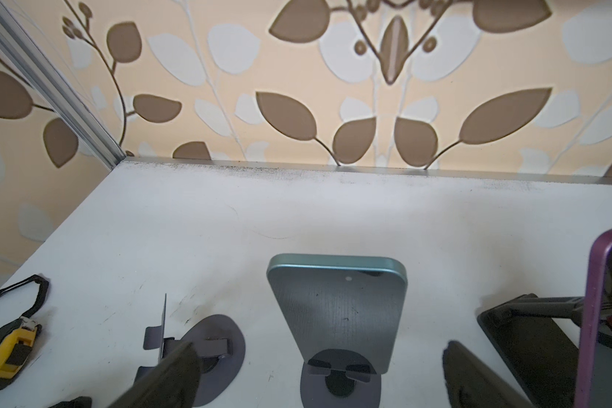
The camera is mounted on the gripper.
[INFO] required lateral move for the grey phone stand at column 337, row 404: right
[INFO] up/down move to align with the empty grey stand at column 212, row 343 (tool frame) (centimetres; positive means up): -15.2
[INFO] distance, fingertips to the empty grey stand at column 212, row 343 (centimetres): 22.5
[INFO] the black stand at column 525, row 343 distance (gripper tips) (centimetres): 27.5
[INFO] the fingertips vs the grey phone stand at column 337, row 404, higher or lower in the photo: higher
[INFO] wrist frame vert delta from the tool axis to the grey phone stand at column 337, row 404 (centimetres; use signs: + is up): -18.0
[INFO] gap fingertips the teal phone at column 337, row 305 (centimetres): 4.5
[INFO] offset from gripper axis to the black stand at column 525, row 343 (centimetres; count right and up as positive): [21.2, -14.0]
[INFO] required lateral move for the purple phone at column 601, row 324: right
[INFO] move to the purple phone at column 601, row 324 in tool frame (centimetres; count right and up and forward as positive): [17.7, -4.1, 4.5]
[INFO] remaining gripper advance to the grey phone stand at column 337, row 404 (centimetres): 7.7
